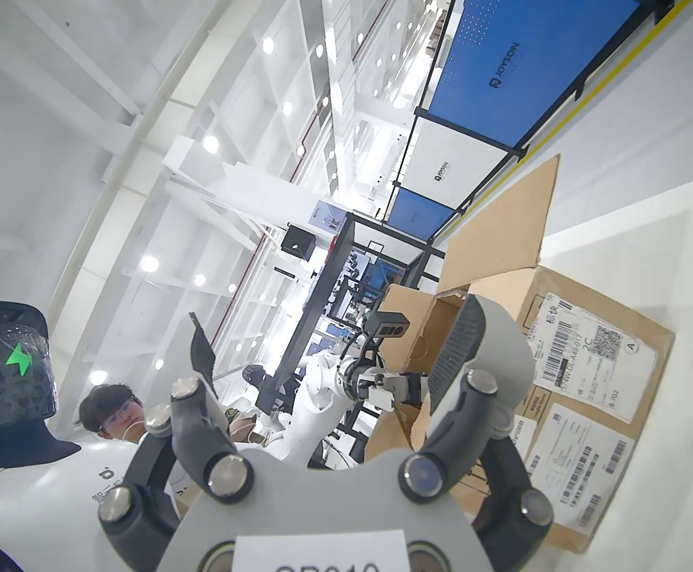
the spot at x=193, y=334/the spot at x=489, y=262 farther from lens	The spot at x=489, y=262
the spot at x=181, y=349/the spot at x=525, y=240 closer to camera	The spot at x=181, y=349
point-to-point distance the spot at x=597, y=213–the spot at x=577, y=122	98.0cm
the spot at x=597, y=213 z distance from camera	120.2cm
